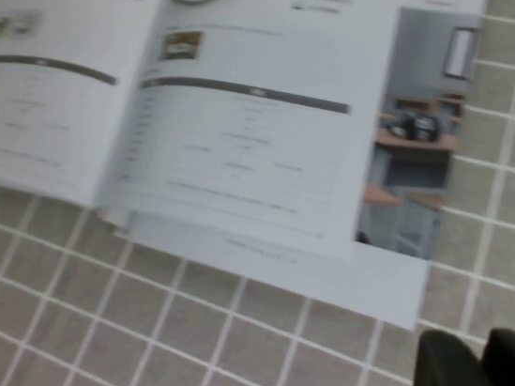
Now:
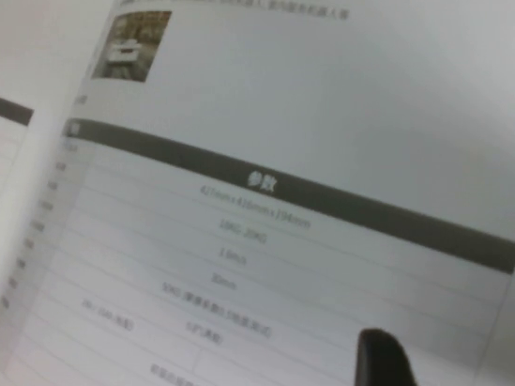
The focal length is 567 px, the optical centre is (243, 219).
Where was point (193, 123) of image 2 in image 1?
[223, 73]
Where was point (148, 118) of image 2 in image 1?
[199, 74]
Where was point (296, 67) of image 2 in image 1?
[266, 51]
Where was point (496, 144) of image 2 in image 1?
[341, 73]
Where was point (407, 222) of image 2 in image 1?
[315, 99]
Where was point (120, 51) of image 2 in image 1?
[177, 48]
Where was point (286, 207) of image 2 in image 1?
[269, 99]
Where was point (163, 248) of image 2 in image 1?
[217, 121]
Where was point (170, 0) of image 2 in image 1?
[201, 27]
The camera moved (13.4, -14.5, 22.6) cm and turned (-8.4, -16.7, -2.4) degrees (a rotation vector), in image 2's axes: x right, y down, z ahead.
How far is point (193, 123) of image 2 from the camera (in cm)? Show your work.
Same point in image 1: (223, 73)
Lens distortion: small
Corrected for the turn = (223, 73) rotated by (8.4, 16.7, 2.4) degrees = (404, -25)
Parallax in x = 404 − 193 = 211 px
Pixels from centre = 404 − 243 = 161 px
Depth = (focal length × move right − pixels from centre × move ahead) ÷ parallax = (567 × 13.4 − 161 × 22.6) ÷ 211 = (7597.8 − 3638.6) ÷ 211 = 3959.2 ÷ 211 = 18.8 cm
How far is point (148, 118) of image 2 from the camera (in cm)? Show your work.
Same point in image 1: (199, 74)
Lens distortion: small
Corrected for the turn = (199, 74) rotated by (8.4, 16.7, 2.4) degrees = (377, -22)
Parallax in x = 377 − 148 = 229 px
Pixels from centre = 377 − 243 = 134 px
Depth = (focal length × move right − pixels from centre × move ahead) ÷ parallax = (567 × 13.4 − 134 × 22.6) ÷ 229 = (7597.8 − 3028.4) ÷ 229 = 4569.4 ÷ 229 = 20.0 cm
